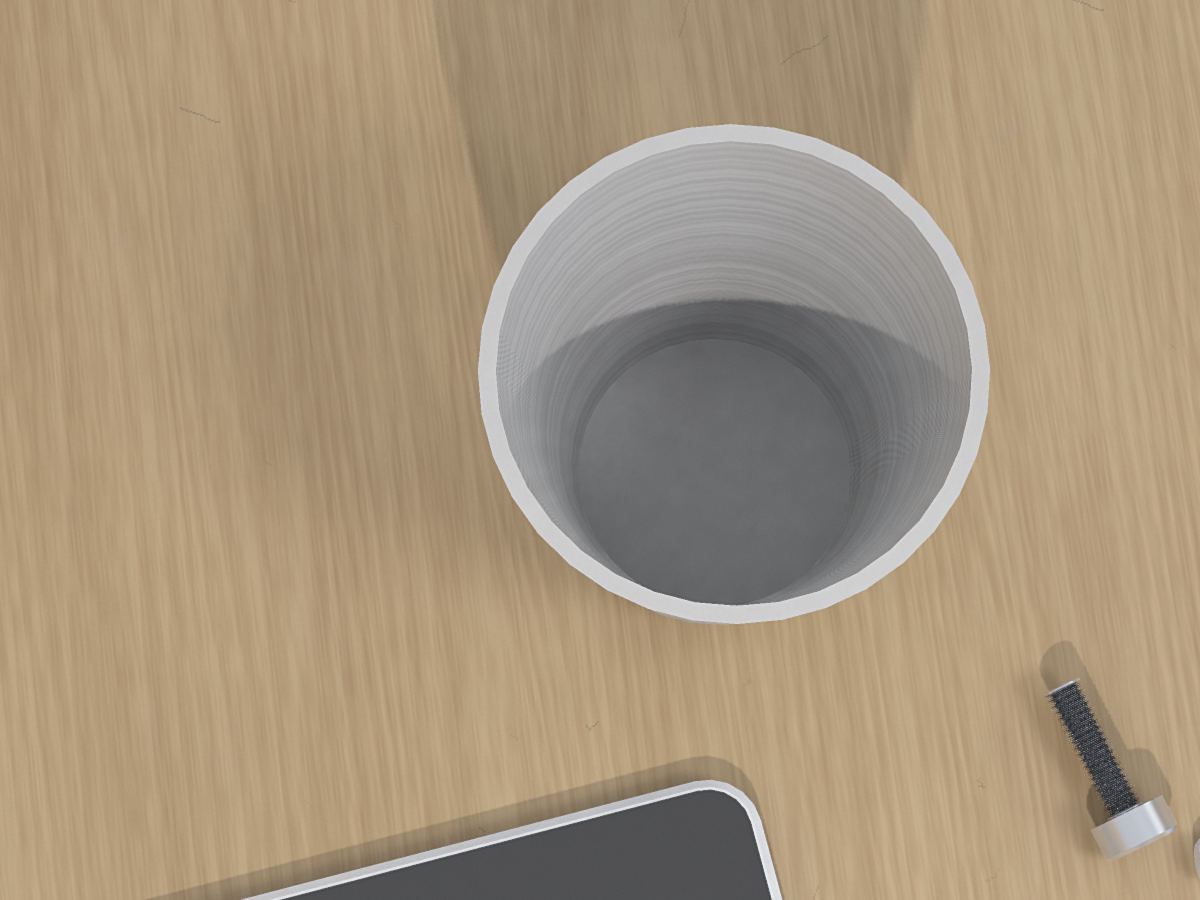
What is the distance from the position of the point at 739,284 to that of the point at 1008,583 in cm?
8.2

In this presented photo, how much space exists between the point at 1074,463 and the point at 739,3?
4.59 inches

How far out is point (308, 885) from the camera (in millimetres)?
561

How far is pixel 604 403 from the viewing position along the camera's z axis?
0.582 m

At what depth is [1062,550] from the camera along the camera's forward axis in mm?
580

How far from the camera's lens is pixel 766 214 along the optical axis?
0.525 metres

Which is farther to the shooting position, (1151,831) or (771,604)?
(1151,831)

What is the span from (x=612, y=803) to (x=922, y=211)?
0.139m

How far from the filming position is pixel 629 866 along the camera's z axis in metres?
0.560

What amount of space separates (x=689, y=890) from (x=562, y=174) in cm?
14.7

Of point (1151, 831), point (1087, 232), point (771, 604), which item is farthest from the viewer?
point (1087, 232)

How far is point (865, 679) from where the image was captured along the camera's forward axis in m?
0.576

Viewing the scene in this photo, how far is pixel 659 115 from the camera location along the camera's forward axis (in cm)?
59.8

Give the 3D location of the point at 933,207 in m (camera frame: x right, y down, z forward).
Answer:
(0.068, -0.049, 0.594)

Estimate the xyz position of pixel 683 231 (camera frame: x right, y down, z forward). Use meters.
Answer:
(0.015, -0.040, 0.532)

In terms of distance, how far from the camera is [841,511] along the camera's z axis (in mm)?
578

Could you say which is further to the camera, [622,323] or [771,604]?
[622,323]
